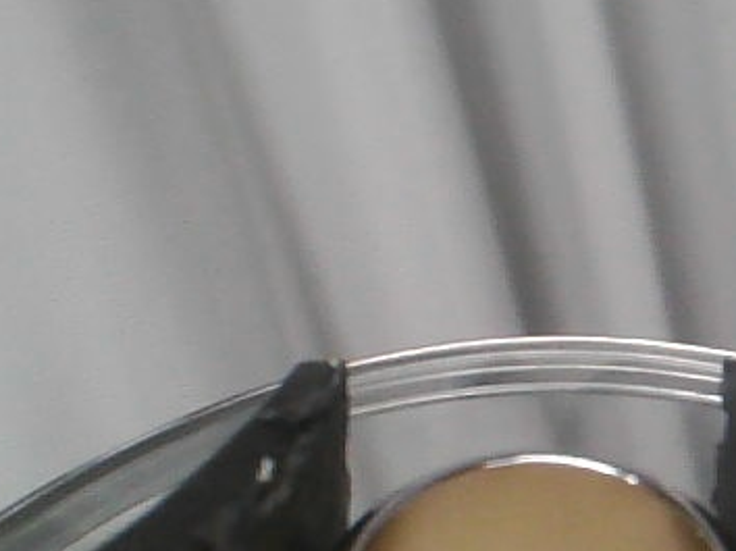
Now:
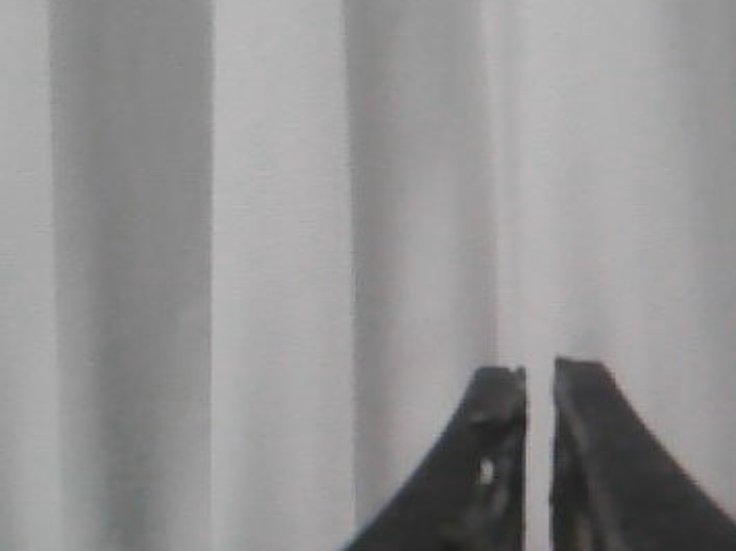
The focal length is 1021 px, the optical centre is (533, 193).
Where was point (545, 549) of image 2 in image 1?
moved
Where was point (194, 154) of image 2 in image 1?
out of view
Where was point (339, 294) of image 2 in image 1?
out of view
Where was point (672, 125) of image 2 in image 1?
[171, 321]
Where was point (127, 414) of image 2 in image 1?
out of view
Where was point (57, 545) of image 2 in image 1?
out of view
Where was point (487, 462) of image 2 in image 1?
on the gripper
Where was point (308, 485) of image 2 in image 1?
out of view
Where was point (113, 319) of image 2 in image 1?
out of view
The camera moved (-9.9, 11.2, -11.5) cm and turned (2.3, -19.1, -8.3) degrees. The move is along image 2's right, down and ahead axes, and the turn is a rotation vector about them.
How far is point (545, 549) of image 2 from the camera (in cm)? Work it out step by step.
Match in image 1: it moved, so can't triangulate
Depth by eye ≈ 10.7 cm
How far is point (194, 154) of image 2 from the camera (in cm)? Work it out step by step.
Match in image 1: out of view, so can't triangulate
Depth by eye ≈ 63.7 cm
